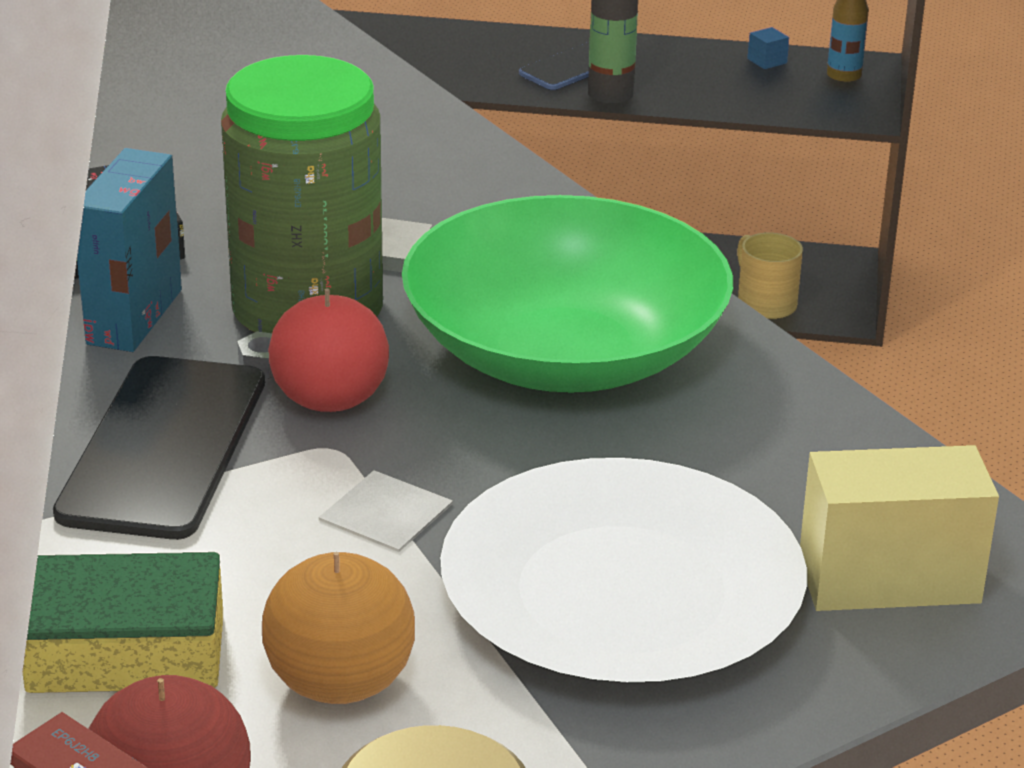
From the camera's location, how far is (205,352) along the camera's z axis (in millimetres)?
1318

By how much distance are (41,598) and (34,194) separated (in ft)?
1.540

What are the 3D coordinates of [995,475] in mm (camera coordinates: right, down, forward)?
(595, 113, 2835)

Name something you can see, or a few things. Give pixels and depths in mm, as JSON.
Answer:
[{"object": "block", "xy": [897, 527], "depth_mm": 1106}, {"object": "box", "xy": [128, 249], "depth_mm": 1283}]

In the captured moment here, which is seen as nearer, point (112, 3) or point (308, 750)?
point (308, 750)

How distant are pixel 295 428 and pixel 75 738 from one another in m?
0.359

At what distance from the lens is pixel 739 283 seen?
313.5 cm

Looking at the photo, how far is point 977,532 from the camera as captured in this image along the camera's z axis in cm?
111.2

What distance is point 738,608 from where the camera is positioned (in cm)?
111.6

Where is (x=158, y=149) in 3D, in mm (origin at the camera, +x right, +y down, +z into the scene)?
(-234, -155, 1527)

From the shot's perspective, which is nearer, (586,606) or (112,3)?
(586,606)

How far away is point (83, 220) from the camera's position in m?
1.276

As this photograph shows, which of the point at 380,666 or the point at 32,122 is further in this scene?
the point at 380,666

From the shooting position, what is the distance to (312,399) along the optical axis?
1.243 metres

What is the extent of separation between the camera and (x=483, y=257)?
1364 millimetres

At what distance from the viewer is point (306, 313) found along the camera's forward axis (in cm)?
124.2

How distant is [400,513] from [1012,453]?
182.2 cm

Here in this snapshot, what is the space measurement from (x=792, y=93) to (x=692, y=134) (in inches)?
23.34
